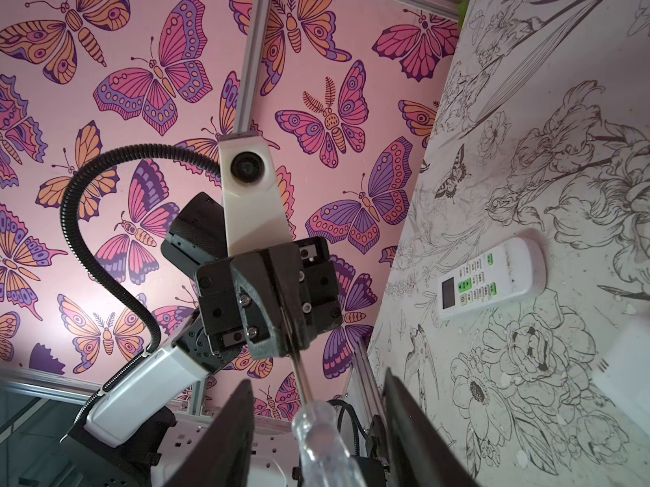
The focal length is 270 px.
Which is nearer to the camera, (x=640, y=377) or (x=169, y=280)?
(x=640, y=377)

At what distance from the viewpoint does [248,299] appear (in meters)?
0.175

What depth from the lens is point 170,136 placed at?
0.592 meters

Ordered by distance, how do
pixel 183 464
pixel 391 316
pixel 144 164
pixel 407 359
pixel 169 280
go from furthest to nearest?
pixel 169 280, pixel 144 164, pixel 391 316, pixel 407 359, pixel 183 464

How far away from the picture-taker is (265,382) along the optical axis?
0.741m

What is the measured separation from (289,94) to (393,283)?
0.439 meters

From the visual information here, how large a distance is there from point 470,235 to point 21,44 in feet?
2.996

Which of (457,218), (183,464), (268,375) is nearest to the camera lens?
(183,464)

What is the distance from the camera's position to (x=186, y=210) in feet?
0.813

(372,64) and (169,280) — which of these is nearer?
(372,64)

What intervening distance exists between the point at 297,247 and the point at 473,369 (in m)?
0.260

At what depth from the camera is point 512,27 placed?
1.206 feet

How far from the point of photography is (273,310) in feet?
0.447

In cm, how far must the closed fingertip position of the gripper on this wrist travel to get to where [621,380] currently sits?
19.9

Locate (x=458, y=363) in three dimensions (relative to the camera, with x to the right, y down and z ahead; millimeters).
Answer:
(162, 136, 342)

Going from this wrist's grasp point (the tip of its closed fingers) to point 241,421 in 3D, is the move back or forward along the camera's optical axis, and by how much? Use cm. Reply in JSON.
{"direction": "back", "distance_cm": 1.7}

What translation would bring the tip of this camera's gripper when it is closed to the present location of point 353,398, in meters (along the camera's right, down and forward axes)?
(0.072, 0.303, 0.583)

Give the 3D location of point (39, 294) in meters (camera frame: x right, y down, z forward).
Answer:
(-0.704, 0.117, 0.658)

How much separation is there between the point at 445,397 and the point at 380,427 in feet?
0.655

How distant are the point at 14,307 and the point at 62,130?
0.432 meters

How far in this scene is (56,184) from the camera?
60.6cm

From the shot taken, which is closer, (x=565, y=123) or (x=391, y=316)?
(x=565, y=123)

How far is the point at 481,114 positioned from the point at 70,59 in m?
0.792

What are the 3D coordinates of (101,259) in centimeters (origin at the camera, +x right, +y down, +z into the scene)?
(-53.9, 3.5, 64.7)

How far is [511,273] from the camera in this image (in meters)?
0.266

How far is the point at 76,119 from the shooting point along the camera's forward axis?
57.7 cm

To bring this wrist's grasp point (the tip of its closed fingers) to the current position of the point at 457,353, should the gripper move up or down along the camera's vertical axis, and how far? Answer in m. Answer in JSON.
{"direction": "down", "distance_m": 0.079}
